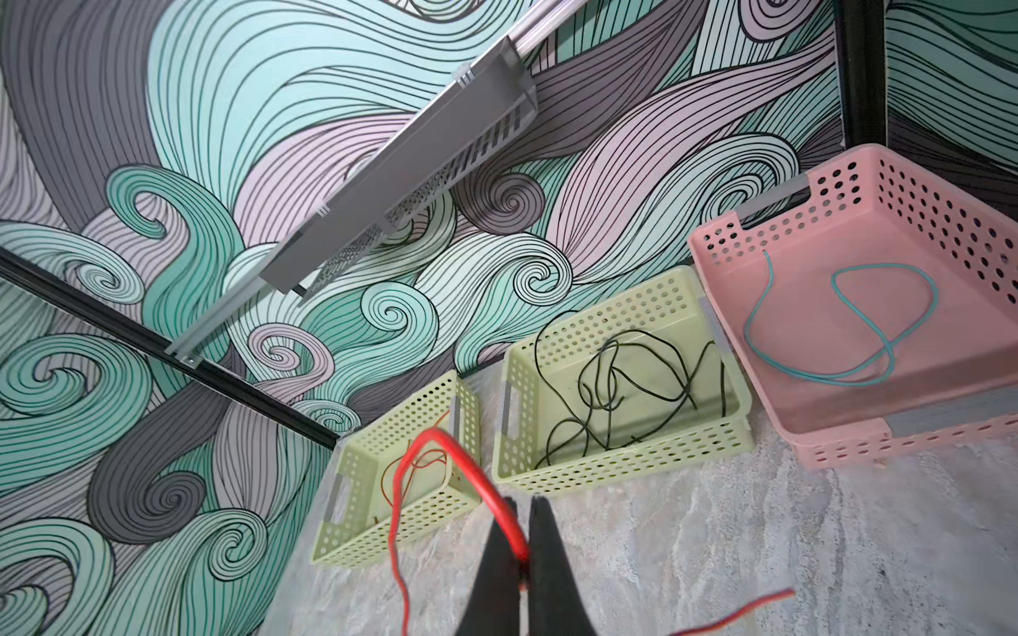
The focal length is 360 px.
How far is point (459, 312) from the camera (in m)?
0.704
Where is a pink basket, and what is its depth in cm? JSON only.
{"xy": [882, 213], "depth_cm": 42.2}
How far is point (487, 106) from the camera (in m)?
0.330
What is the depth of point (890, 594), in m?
0.260
